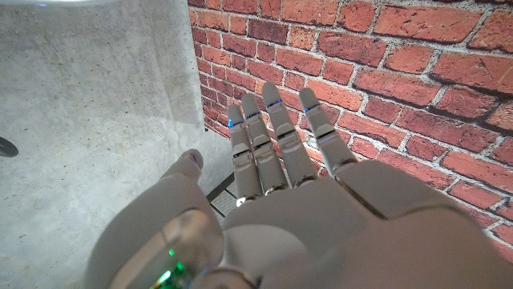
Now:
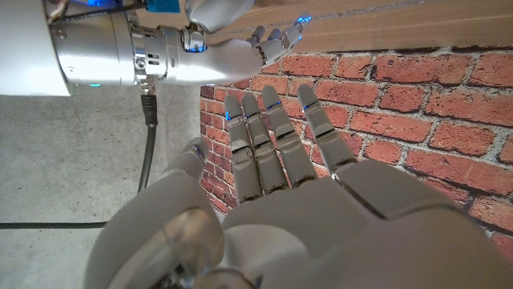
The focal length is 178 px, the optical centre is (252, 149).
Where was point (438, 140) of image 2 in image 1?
[482, 36]
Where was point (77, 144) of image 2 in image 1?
[64, 78]
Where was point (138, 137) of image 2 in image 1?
[127, 66]
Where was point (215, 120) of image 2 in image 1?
[211, 37]
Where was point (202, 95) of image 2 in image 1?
[190, 4]
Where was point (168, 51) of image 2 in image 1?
out of view
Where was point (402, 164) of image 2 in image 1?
[428, 73]
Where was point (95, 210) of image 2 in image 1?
[108, 145]
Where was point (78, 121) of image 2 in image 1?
[54, 50]
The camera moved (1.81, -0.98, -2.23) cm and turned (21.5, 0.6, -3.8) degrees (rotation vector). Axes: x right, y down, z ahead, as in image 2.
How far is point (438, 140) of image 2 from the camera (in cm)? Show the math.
Same point in image 1: (482, 36)
Lens distortion: small, but non-square pixels can throw off triangulation
Depth ≈ 43.9 cm
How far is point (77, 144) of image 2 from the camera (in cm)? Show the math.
Same point in image 1: (64, 78)
Lens distortion: small, but non-square pixels can throw off triangulation
Depth ≈ 73.3 cm
